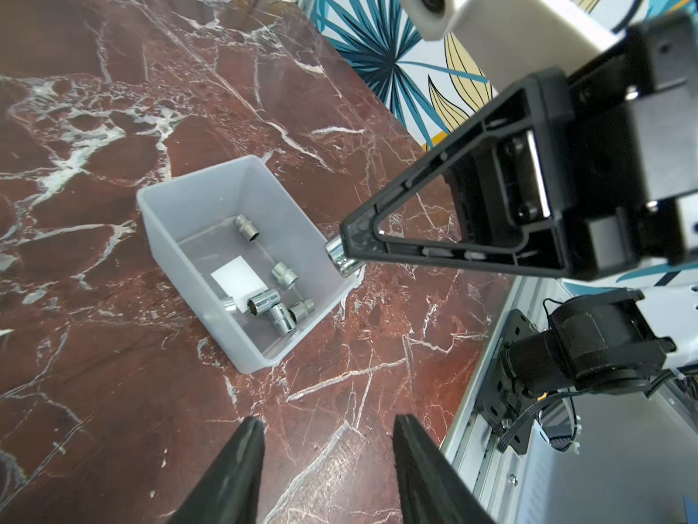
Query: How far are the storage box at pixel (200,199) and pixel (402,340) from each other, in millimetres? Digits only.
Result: 254
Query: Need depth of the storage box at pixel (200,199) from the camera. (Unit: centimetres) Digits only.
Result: 24.1
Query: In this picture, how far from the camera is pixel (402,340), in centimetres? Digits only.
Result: 34.6
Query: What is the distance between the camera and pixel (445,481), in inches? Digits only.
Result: 2.6
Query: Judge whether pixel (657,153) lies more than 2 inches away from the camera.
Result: yep
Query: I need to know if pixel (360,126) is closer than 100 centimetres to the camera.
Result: yep
